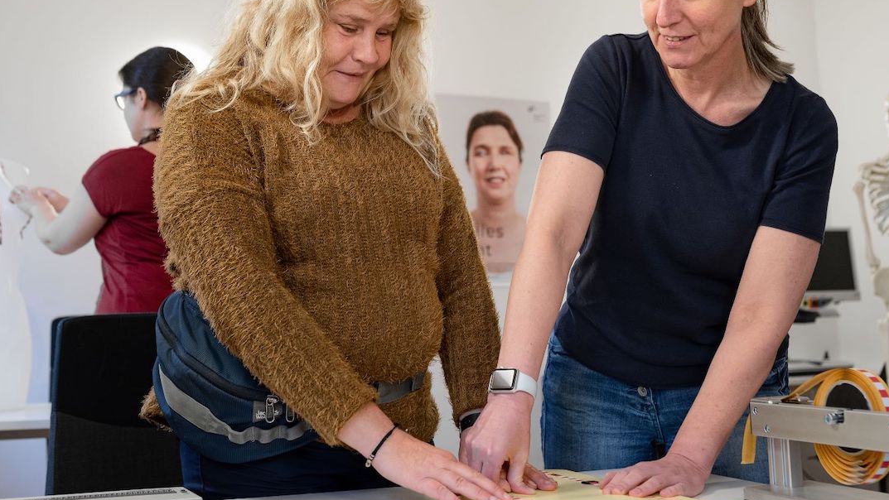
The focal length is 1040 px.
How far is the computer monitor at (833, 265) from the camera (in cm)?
539.8
